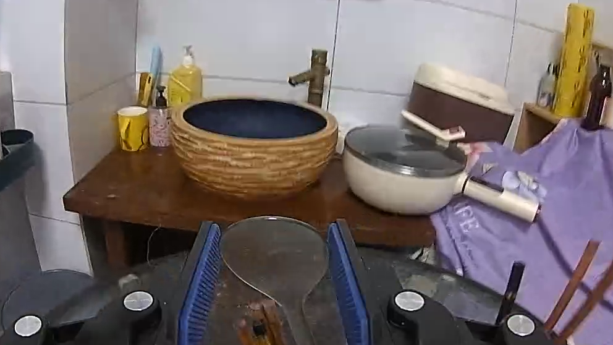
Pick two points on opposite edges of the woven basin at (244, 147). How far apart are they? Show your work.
Real size: about 33.7 cm
Opposite edges: (172, 140), (330, 156)
Size in pixels = sqrt((330 - 172)^2 + (156 - 140)^2) = 159 px
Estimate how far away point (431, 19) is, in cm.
103.6
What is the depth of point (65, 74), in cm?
70.3
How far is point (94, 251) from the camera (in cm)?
85.9
